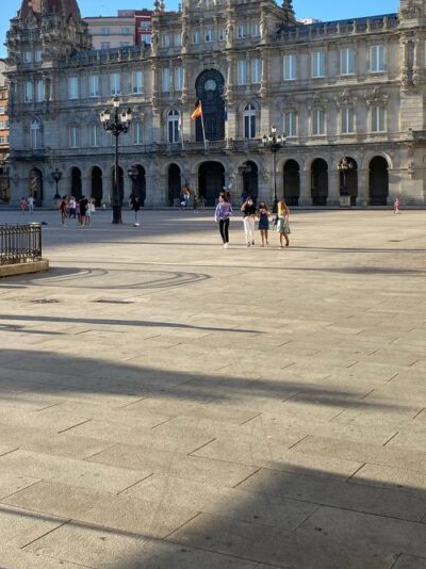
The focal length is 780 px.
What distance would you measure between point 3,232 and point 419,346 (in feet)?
35.2

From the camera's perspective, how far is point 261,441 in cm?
560

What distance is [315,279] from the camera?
1511 centimetres

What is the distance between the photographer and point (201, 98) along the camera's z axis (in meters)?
68.5

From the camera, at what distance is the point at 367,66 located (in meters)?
60.5

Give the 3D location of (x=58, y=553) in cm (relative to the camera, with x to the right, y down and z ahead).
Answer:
(-77, 132, 393)

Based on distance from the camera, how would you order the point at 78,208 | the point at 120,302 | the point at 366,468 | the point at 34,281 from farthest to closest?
the point at 78,208 → the point at 34,281 → the point at 120,302 → the point at 366,468

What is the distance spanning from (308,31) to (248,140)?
10211 millimetres

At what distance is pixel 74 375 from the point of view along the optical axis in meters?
7.44

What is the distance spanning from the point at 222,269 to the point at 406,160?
45.4 m

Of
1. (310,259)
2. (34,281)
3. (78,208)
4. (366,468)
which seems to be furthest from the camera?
(78,208)

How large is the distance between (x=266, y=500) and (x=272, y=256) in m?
15.8

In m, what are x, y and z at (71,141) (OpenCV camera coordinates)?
(-13.70, -13.91, 73.86)

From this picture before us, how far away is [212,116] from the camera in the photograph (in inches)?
2674

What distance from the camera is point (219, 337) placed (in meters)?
9.33

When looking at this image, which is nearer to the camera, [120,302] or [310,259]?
[120,302]

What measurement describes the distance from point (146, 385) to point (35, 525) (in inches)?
115

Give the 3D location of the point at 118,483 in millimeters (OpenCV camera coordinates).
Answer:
(-575, 1197, 4813)

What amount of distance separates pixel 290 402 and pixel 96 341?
126 inches

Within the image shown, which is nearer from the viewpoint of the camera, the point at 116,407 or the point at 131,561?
the point at 131,561

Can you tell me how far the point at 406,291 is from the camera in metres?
13.3

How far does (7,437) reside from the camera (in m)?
5.63

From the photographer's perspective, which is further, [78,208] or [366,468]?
[78,208]
